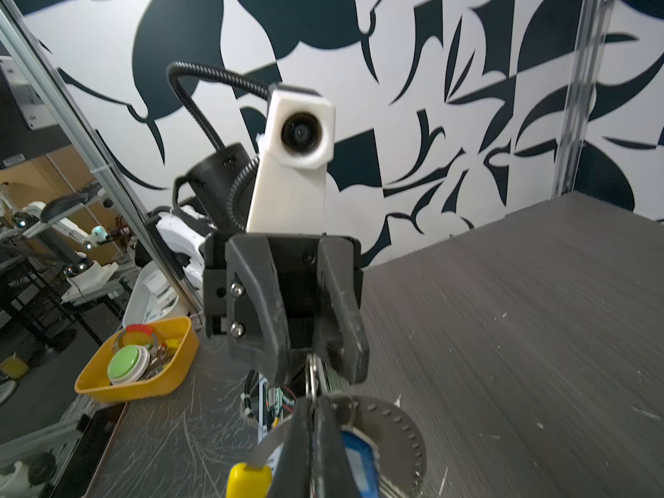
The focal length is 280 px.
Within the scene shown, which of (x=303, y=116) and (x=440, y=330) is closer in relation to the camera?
(x=303, y=116)

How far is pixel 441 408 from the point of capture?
42.3 centimetres

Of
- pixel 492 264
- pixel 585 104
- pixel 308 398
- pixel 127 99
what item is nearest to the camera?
pixel 308 398

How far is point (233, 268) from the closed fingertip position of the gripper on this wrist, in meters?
0.076

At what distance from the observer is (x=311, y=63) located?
0.543 m

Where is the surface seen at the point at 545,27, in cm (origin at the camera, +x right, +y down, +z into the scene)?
(43.6, -42.6, 61.4)

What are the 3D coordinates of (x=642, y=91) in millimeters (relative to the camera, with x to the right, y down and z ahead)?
(597, -285, 593)

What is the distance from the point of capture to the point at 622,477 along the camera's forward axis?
0.330 metres

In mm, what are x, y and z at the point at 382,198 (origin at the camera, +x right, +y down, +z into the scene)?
(122, -118, 717)

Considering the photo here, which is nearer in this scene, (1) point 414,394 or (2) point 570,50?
(1) point 414,394

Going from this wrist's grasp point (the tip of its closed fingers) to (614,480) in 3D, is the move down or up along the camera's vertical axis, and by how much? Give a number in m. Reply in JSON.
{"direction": "down", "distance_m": 0.186}

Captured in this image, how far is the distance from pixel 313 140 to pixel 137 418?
645mm

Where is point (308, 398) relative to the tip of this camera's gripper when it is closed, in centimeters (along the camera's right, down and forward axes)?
(0.0, -0.6, -0.3)

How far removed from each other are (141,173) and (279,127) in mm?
569

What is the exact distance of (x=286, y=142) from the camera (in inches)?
5.84

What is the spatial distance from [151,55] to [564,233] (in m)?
0.887

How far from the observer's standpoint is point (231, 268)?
0.142 m

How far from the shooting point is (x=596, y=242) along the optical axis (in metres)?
0.602

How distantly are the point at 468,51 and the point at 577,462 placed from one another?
66.4cm

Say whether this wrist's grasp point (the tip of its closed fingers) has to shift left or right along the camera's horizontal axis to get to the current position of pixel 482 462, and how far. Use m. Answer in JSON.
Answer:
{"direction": "right", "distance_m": 0.196}

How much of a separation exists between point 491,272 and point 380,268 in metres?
0.233

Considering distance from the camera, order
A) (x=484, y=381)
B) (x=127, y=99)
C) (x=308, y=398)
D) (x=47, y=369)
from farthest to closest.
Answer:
1. (x=47, y=369)
2. (x=127, y=99)
3. (x=484, y=381)
4. (x=308, y=398)

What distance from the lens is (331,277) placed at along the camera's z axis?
5.54 inches

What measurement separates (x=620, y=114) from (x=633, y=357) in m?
0.494

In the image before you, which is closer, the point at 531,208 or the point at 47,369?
the point at 531,208

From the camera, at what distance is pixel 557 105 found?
70.2 centimetres

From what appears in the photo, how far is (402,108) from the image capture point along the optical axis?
0.625 m
